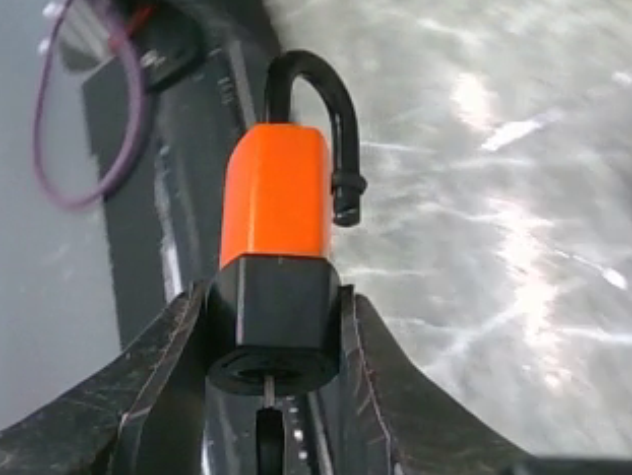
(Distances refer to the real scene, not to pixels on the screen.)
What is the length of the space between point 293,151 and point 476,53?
0.29 meters

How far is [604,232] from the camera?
0.35 meters

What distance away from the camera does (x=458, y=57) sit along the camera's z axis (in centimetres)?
41.5

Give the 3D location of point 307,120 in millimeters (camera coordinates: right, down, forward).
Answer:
(-5, -65, 445)

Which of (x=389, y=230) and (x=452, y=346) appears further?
(x=389, y=230)

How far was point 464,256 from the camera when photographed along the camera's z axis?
15.24 inches

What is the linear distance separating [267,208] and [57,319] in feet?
1.45

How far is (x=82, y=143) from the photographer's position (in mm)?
574

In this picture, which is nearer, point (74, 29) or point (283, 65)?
point (283, 65)

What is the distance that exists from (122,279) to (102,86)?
0.15 m

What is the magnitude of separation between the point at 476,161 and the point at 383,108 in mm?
67

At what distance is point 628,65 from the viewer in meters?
0.36

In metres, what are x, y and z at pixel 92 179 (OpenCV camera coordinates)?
(-0.157, -0.041, 0.556)

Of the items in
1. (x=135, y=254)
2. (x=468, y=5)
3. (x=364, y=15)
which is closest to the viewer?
(x=468, y=5)

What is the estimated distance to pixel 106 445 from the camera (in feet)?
0.26

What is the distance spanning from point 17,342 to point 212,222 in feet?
0.62

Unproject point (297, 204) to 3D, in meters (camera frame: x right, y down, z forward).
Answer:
(-0.003, -0.006, 0.141)

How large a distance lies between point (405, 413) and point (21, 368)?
1.699ft

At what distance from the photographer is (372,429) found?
86 mm

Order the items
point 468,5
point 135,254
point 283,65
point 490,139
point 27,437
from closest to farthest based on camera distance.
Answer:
point 27,437, point 283,65, point 490,139, point 468,5, point 135,254

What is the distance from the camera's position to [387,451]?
0.256ft

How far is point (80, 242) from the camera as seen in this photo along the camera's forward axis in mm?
548

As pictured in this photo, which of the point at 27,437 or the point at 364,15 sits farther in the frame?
the point at 364,15
